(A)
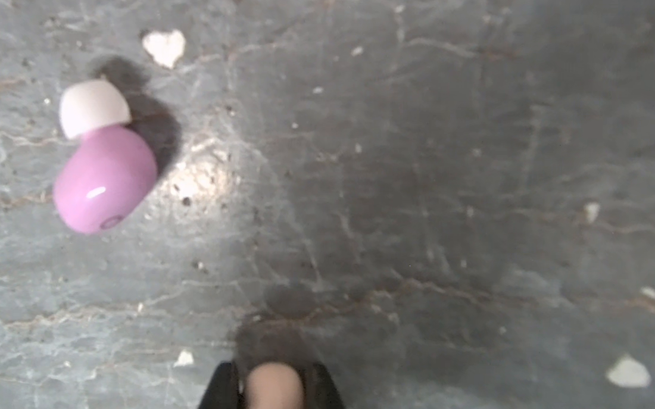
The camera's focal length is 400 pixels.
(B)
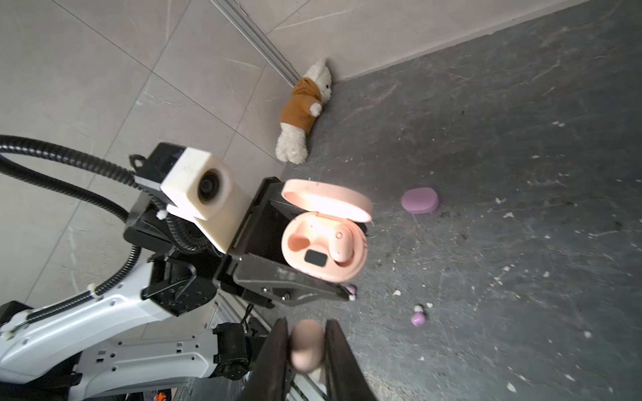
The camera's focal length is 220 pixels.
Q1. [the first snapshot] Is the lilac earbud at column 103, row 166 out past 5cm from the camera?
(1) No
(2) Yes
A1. (2)

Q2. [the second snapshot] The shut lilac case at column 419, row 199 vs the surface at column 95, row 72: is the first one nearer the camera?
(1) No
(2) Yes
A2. (2)

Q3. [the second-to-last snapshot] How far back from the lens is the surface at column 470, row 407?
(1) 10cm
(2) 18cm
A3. (1)

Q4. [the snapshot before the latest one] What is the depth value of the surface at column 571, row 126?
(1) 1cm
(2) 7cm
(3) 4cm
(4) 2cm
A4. (2)

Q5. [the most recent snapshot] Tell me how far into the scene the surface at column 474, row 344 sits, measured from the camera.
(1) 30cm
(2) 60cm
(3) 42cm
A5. (1)

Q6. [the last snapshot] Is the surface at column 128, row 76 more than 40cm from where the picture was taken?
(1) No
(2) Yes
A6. (2)

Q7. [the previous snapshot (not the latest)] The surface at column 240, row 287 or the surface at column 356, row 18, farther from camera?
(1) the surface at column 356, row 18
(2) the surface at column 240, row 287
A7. (2)

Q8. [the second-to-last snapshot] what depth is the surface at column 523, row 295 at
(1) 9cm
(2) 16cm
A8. (1)

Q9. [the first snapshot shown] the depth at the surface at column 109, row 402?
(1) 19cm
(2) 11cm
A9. (2)

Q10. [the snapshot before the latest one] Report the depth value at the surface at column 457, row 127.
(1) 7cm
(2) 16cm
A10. (1)

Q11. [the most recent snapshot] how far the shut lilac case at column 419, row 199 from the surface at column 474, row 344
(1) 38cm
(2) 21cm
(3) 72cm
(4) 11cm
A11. (2)

